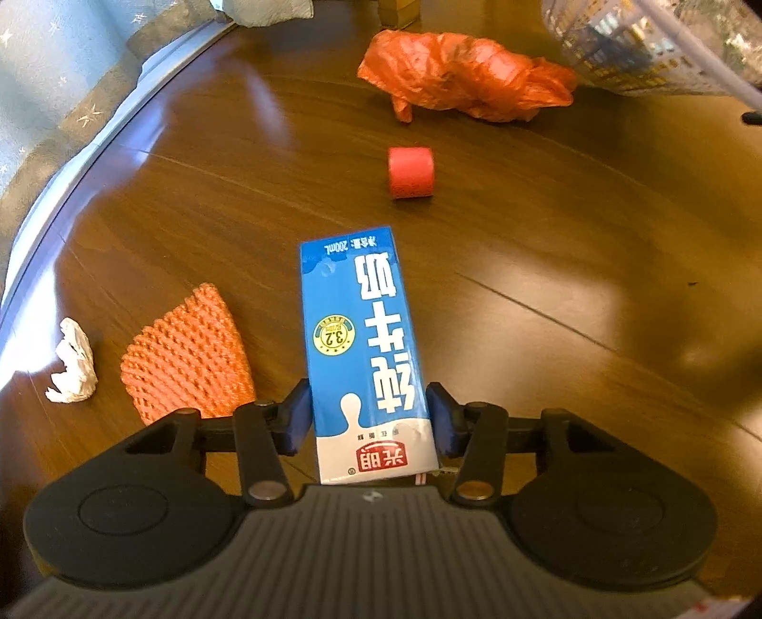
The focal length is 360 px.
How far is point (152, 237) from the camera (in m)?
0.260
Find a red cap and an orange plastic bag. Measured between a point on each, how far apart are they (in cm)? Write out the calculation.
Red cap: at (410, 172), depth ≈ 20.2 cm
Orange plastic bag: at (457, 75), depth ≈ 20.6 cm
Offset across the image ≈ 8.9 cm
Depth offset = 20.6 - 20.2 = 0.4 cm
Straight-line distance = √(offset across the image² + depth offset²) = √(8.9² + 0.4²) = 8.9 cm
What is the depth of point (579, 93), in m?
0.249
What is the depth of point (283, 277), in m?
0.222
